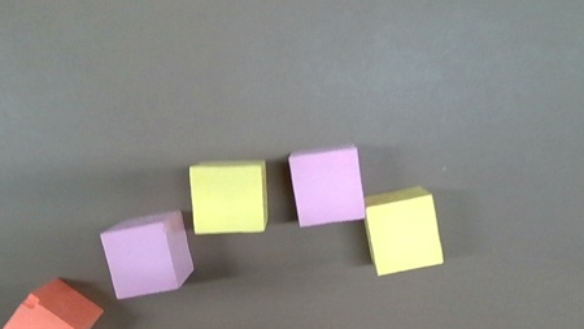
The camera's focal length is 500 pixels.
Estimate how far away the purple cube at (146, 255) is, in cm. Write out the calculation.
Real size ≈ 7.5 cm
Edges: (107, 264), (187, 246)
Size in the image = √((187 − 107)² + (264 − 246)²) = 82 px
Distance from the camera = focal length × real size / size in the image = 500 × 7.5 / 82 = 45.7 cm
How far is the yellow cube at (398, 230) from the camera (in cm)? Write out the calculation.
Real size ≈ 6.0 cm
Edges: (369, 236), (436, 224)
Size in the image = √((436 − 369)² + (236 − 224)²) = 68 px
Distance from the camera = focal length × real size / size in the image = 500 × 6.0 / 68 = 44.1 cm
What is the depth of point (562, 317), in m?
0.518
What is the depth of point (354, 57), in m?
0.464
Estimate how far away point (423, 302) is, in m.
0.517
